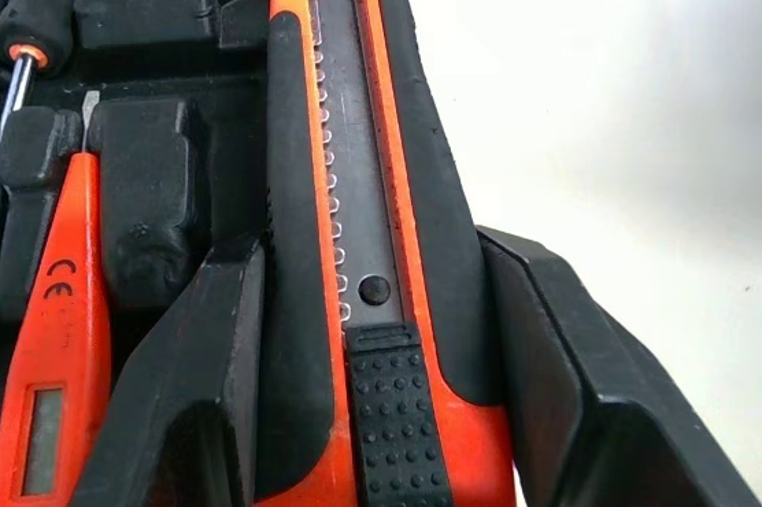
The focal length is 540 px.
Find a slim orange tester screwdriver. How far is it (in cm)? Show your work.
Location: (58, 355)
Edges: (15, 345), (111, 364)
Size in pixels = √((111 - 15)² + (364 - 345)²) = 98 px
Real size ≈ 1.6 cm
Distance = focal length × real size / size in pixels = 540 × 1.6 / 98 = 8.8 cm
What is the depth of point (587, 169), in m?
0.139
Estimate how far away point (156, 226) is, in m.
0.101
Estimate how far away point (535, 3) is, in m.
0.166
